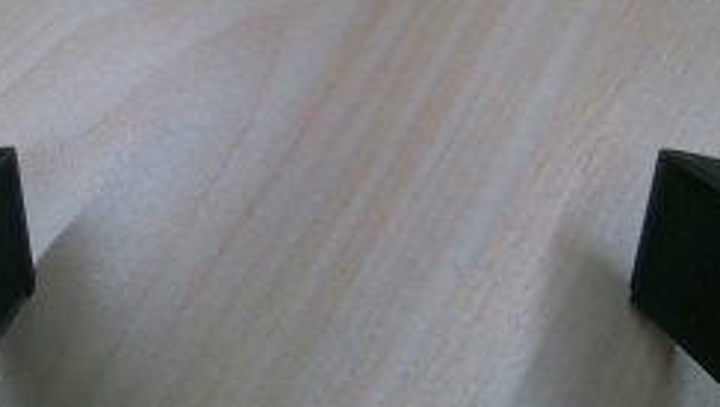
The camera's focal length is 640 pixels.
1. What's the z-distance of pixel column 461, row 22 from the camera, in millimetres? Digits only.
123
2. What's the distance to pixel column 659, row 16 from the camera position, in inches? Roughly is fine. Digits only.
5
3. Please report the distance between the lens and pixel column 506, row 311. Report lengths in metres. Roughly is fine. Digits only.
0.11
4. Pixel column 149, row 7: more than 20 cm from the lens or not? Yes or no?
No.
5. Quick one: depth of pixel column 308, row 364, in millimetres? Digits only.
98
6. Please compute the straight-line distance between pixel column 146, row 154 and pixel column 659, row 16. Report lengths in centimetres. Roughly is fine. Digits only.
10
